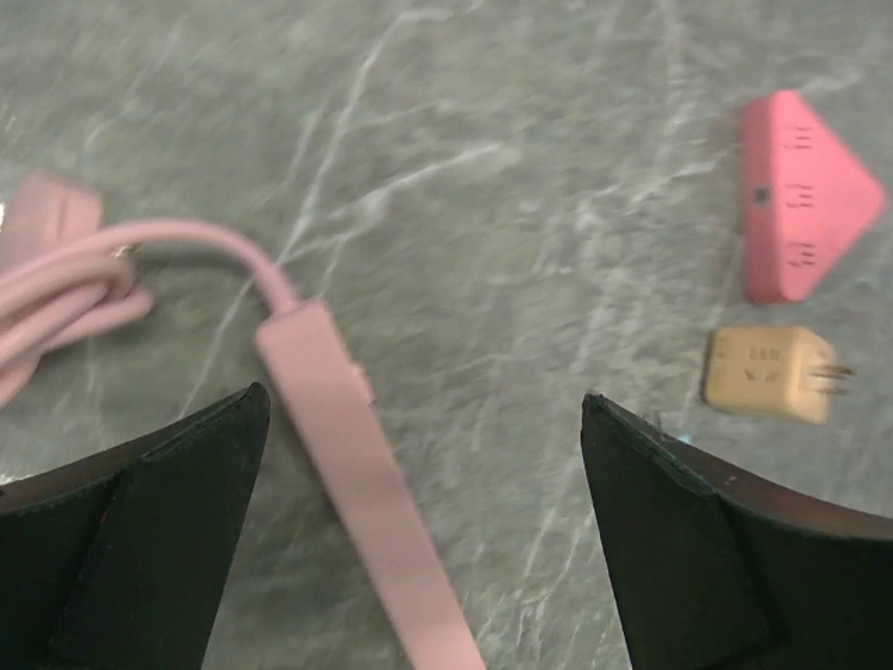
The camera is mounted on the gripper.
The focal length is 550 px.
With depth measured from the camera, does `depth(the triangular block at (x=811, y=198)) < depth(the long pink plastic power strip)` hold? No
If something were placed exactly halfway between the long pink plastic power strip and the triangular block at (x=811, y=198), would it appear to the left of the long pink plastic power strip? No
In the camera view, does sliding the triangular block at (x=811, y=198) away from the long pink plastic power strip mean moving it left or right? Right
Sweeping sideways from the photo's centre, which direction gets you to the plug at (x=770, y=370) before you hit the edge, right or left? Right
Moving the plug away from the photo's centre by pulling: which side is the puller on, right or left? Right
